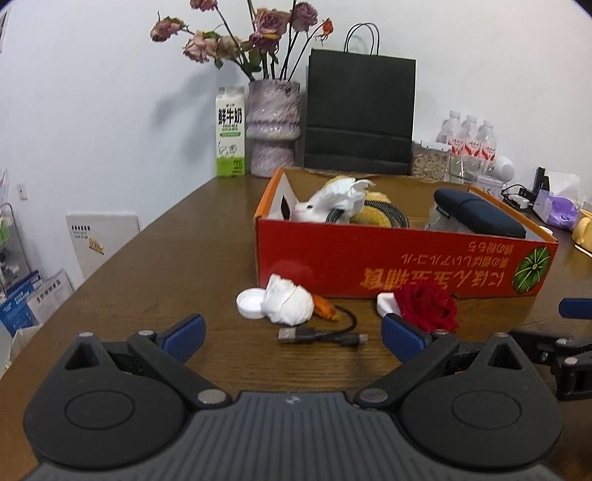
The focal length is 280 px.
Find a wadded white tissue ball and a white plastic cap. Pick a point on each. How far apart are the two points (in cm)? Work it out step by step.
Wadded white tissue ball: at (289, 300), depth ≈ 20.3 cm
White plastic cap: at (249, 303), depth ≈ 21.4 cm
Offset in the image plane ≈ 3.2 cm
Depth offset = 21.4 - 20.3 = 1.1 cm
Straight-line distance = √(offset in the image plane² + depth offset²) = √(3.2² + 1.1²) = 3.4 cm
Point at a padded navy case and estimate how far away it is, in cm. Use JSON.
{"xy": [477, 218], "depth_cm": 25.1}
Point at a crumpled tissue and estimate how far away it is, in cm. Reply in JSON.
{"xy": [340, 200], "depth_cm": 28.0}
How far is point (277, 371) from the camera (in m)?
0.169
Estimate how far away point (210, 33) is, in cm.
46.0
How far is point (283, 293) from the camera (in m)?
0.206
